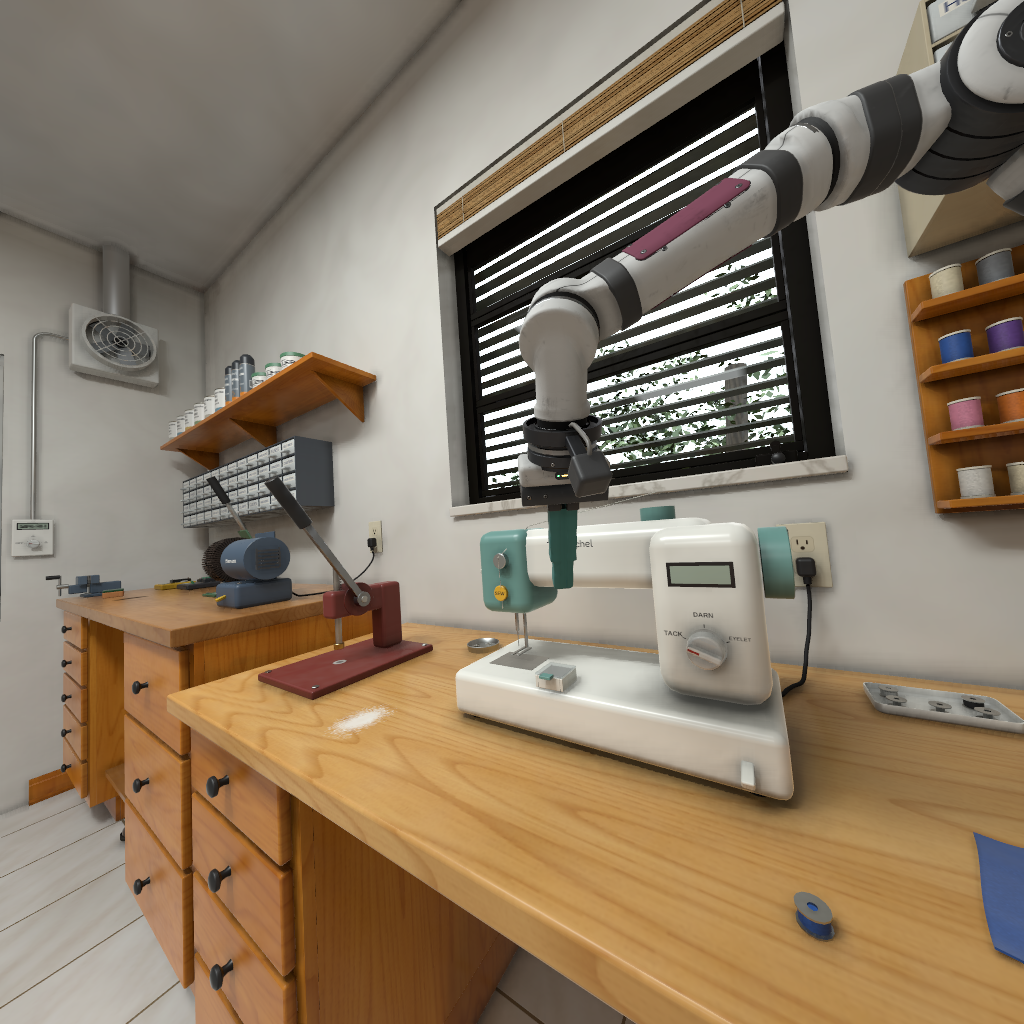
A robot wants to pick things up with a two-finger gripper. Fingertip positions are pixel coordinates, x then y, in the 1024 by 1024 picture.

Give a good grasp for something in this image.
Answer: [[776, 905], [857, 939]]

